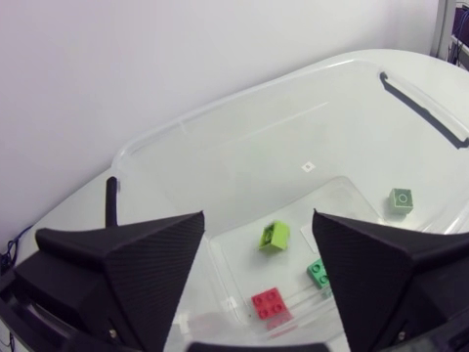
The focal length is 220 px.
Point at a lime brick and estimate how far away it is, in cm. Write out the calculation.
Position in the image: (274, 236)
Endpoints: (261, 234), (290, 236)
Size in pixels = sqrt((290 - 261)**2 + (236 - 234)**2) = 29 px
True size ~ 3.5 cm
Depth = focal length * true size / size in pixels = 220 * 3.5 / 29 = 26.6 cm
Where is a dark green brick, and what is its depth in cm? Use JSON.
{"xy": [403, 199], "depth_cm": 26.0}
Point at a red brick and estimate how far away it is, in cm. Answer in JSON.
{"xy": [271, 303], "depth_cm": 20.6}
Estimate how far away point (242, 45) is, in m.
0.451
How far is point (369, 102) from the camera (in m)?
0.227
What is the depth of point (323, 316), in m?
0.202
